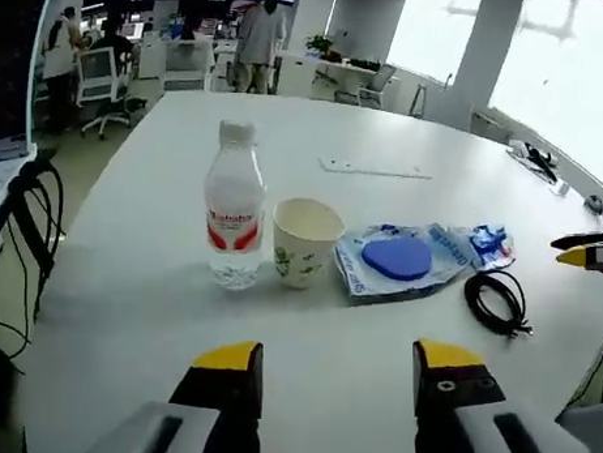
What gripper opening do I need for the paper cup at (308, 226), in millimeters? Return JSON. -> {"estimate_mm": 59}
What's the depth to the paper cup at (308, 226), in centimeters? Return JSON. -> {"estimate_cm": 29}
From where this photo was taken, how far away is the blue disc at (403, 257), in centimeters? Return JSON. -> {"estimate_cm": 37}
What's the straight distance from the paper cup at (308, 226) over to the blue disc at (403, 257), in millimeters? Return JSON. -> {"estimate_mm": 151}
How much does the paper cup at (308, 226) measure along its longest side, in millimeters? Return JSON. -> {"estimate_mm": 95}
